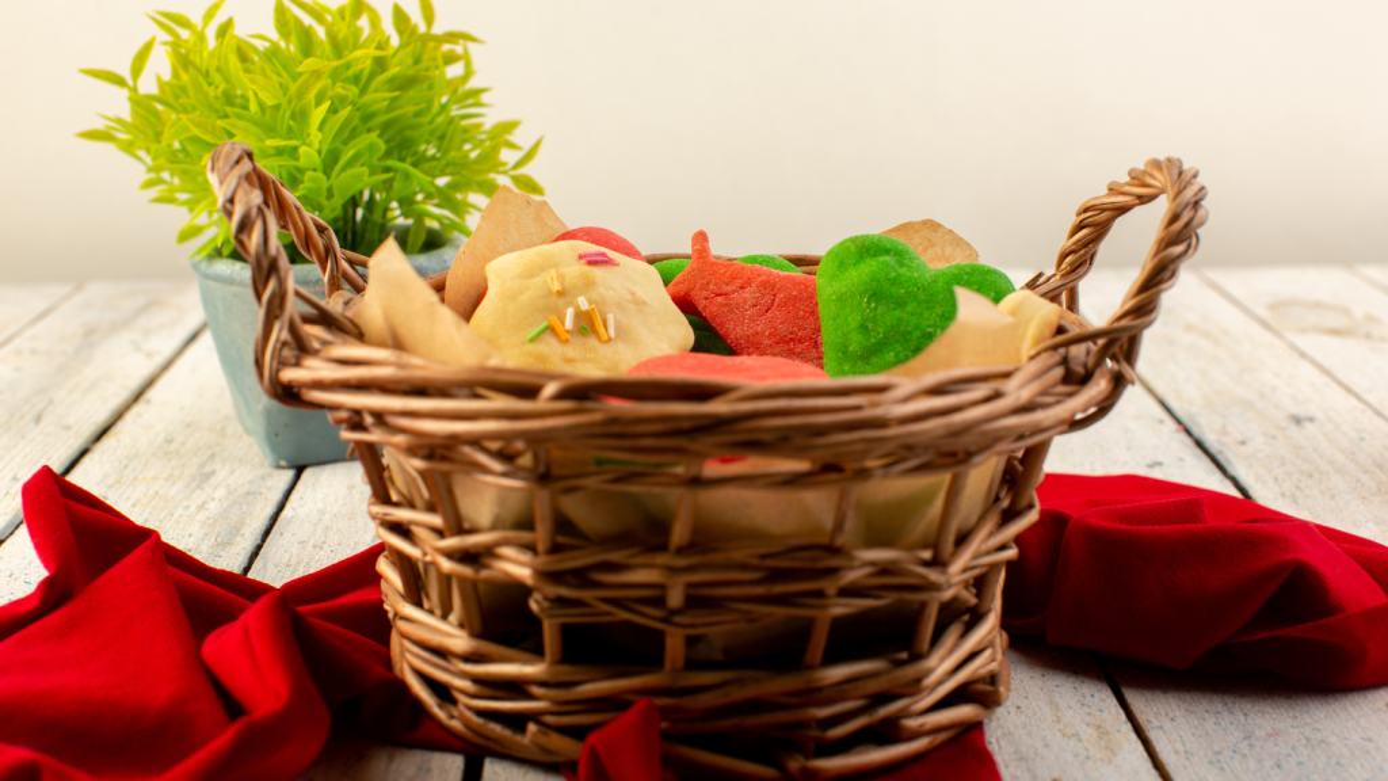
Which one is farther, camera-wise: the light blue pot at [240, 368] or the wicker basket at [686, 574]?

The light blue pot

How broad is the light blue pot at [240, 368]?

Approximately 8.0 cm

